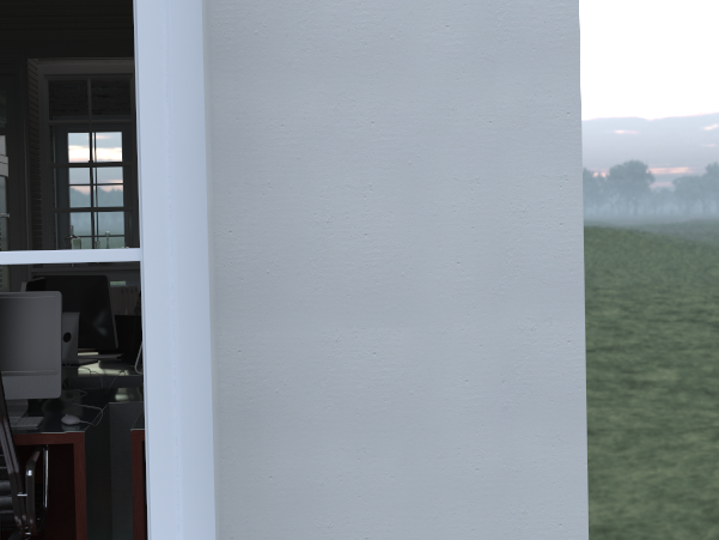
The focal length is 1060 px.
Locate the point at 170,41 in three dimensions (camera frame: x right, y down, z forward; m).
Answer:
(-0.33, -0.39, 1.81)

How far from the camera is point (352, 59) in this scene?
1.98 m

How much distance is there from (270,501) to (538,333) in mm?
598

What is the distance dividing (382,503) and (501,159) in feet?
2.26

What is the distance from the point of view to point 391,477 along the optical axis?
2.01 meters

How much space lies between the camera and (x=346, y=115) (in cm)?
198

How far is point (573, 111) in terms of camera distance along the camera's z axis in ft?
6.63

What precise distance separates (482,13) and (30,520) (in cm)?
247

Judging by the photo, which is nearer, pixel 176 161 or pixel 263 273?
pixel 176 161

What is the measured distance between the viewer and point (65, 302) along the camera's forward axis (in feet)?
18.9

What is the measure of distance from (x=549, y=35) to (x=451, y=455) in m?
0.82

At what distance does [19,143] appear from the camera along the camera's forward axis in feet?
23.7

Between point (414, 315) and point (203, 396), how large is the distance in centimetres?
43

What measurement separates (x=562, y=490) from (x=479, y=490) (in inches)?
6.4

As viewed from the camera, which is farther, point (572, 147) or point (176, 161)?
point (572, 147)

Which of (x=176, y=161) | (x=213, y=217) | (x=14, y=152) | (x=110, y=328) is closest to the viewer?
(x=176, y=161)

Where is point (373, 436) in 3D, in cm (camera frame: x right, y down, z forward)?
(3, 31, 201)

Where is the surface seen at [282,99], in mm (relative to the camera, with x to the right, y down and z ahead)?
(-143, -317, 1968)

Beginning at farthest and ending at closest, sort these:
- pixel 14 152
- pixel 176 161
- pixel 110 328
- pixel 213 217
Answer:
pixel 14 152 → pixel 110 328 → pixel 213 217 → pixel 176 161

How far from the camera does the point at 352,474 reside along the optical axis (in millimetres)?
2008

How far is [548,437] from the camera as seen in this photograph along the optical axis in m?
2.04

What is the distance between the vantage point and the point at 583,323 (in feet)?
6.69

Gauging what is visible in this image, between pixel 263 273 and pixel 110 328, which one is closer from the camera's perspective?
pixel 263 273
